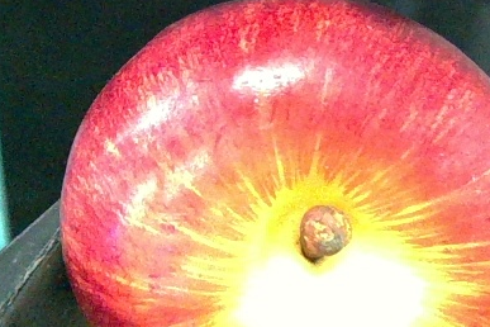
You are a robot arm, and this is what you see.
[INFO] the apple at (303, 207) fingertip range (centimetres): 3
